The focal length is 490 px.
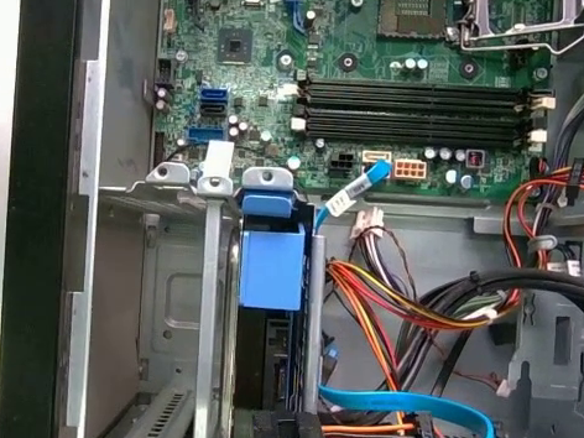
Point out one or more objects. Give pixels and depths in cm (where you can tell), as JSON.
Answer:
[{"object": "blue flat cable", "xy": [418, 402]}, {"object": "disk", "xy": [270, 271], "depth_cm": 16.6}]

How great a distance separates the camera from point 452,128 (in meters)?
0.307

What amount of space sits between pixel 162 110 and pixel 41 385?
197 mm

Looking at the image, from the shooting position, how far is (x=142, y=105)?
28.7cm

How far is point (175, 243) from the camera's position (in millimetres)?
318

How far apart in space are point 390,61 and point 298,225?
0.600 ft

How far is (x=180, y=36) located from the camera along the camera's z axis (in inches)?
12.20

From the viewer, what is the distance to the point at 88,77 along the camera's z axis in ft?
0.517

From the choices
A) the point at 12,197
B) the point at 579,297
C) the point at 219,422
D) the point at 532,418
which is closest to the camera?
the point at 12,197

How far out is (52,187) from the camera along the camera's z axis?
149 mm

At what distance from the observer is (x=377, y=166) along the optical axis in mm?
262

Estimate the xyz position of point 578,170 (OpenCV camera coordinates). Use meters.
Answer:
(0.155, -0.026, 0.277)

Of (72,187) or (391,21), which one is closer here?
(72,187)

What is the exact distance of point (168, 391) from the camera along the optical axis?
0.297 m

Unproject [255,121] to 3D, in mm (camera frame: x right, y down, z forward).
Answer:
(-23, -61, 309)

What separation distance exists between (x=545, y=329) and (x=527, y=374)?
2.6cm

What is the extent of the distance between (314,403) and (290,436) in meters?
0.031

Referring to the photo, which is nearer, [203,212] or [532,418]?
[203,212]
